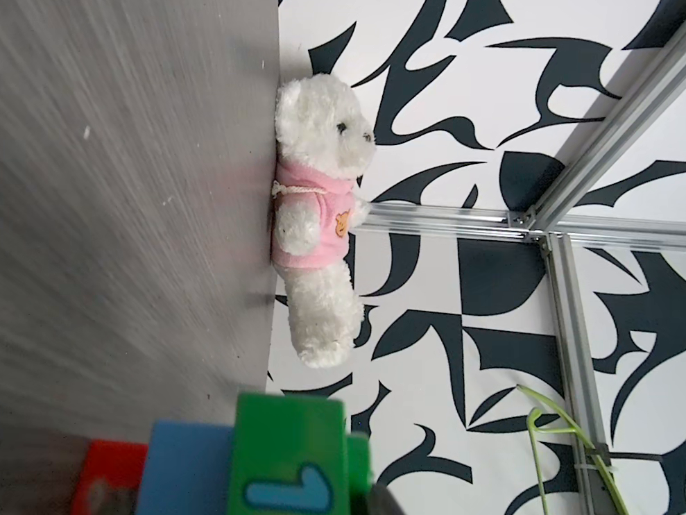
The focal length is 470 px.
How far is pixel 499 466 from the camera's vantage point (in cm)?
68.7

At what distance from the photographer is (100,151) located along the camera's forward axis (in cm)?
9.3

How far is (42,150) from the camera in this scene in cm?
7.1

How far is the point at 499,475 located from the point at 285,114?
0.52 metres

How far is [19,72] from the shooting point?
0.206 ft

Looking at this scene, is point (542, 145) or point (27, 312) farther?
point (542, 145)

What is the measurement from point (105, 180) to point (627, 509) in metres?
0.73

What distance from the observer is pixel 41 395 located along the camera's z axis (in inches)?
3.06

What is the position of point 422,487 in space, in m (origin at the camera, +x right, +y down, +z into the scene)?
(0.096, 0.286, 0.664)

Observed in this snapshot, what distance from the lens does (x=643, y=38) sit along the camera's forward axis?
557 millimetres

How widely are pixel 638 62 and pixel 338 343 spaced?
42.7 cm

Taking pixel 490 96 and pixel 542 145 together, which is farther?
pixel 542 145

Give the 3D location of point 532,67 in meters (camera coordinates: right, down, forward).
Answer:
(0.202, -0.201, 0.584)

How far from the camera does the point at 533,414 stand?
71.5 centimetres

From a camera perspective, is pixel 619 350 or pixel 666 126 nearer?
pixel 666 126

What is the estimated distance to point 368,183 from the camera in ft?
2.49

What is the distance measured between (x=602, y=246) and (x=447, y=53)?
44.2cm
